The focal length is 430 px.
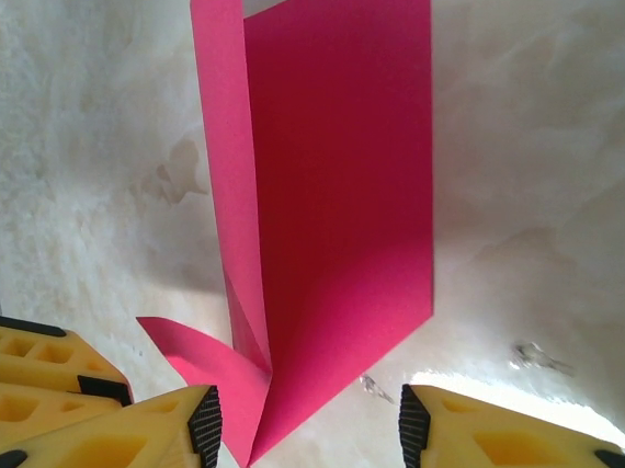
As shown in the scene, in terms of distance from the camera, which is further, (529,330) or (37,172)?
(37,172)

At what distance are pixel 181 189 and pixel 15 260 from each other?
1.240 ft

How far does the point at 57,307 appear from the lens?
378 millimetres

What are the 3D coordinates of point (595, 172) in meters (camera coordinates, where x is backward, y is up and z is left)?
(-0.089, 0.013, -0.058)

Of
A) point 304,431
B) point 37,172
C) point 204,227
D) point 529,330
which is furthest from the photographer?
point 37,172

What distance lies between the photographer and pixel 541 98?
9.4 cm

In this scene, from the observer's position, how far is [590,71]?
0.286ft

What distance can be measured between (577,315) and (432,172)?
47mm

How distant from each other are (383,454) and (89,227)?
0.806ft

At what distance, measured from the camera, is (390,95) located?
4.50 inches

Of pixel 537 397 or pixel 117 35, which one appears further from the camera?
pixel 117 35

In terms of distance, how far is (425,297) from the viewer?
0.120 meters

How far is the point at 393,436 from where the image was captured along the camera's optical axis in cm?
13.6

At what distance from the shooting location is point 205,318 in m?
0.204

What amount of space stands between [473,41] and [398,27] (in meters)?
0.020

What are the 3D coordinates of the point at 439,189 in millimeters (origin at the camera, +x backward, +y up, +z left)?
(-113, 12, -33)

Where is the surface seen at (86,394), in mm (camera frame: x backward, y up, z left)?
(-139, -53, 74)

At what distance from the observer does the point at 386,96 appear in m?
0.115

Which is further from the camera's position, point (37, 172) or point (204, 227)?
point (37, 172)

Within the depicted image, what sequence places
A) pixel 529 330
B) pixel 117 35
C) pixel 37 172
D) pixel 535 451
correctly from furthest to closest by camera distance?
pixel 37 172, pixel 117 35, pixel 529 330, pixel 535 451

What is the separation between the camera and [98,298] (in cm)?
30.2

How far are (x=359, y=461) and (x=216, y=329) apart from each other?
87 mm

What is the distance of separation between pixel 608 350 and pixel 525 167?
4.3 cm
